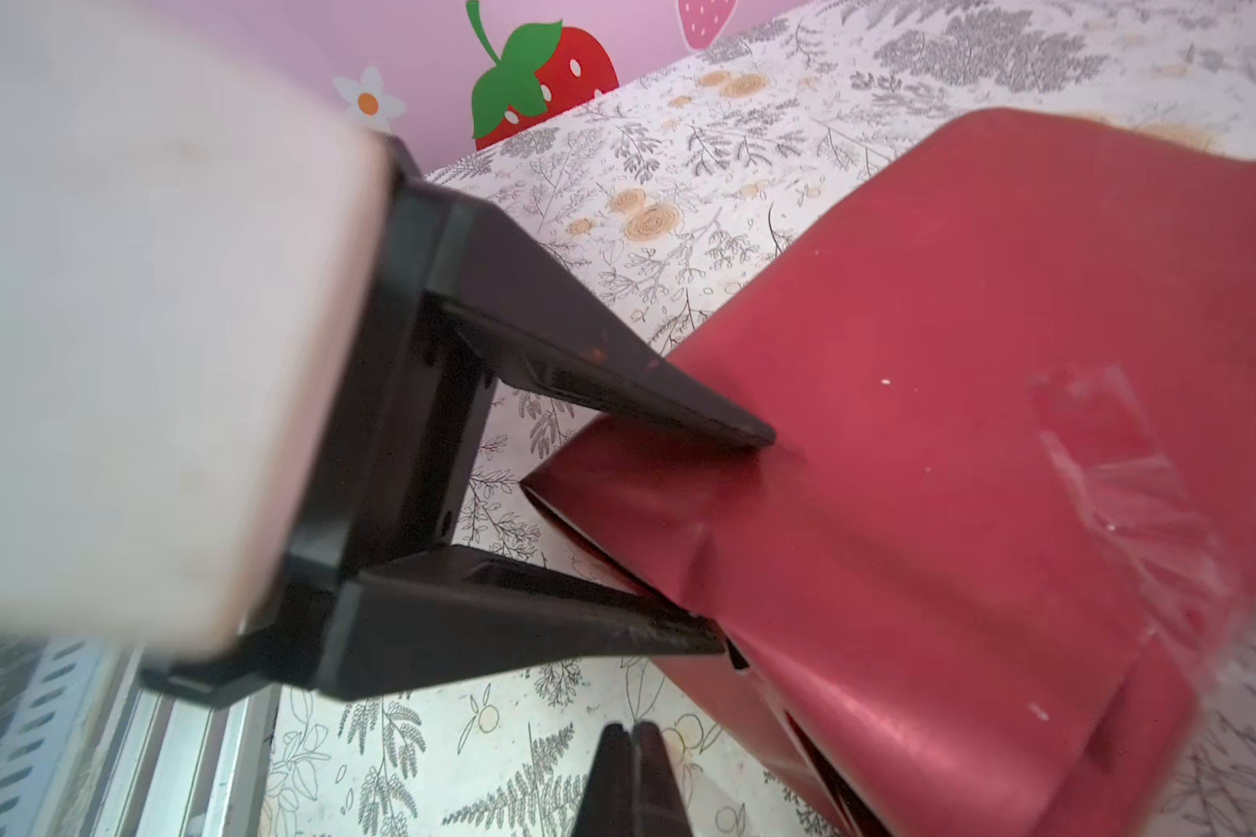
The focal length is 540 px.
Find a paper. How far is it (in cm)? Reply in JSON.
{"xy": [994, 358], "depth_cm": 12.6}
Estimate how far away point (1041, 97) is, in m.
0.32
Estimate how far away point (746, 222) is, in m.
0.33
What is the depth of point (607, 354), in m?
0.11
